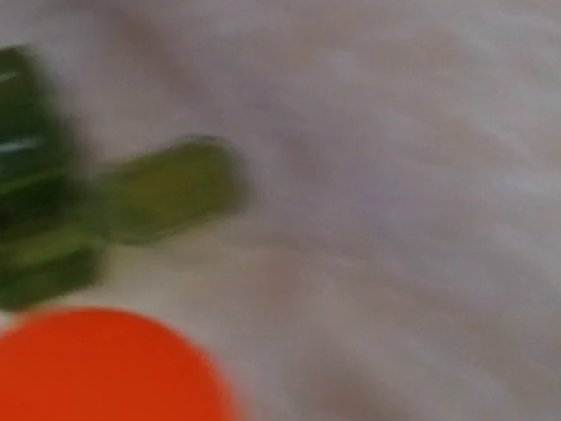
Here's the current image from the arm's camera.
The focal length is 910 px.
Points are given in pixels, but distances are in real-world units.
(1) What is the distance between pixel 456,254 and pixel 343,140, measured point to point?
Solution: Just about 5.6 centimeters.
(2) does pixel 343,140 sit closer to the lens than pixel 279,407 does
Solution: No.
(3) which of pixel 72,402 and pixel 456,254 does the camera see from farther away
Solution: Pixel 456,254 is further away.
(4) Work out whether pixel 61,99 or pixel 208,168 is the more distant one.
Solution: My answer is pixel 61,99.
